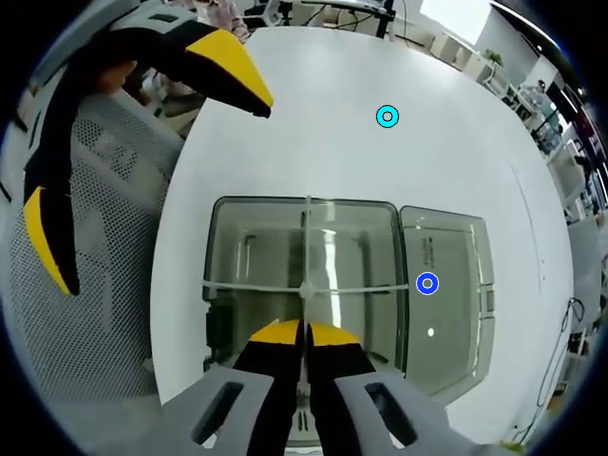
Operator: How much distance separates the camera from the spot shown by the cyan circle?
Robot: The spot shown by the cyan circle sits about 21.3 centimeters away.
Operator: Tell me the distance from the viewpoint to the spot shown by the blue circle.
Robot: Close to 12.2 centimeters.
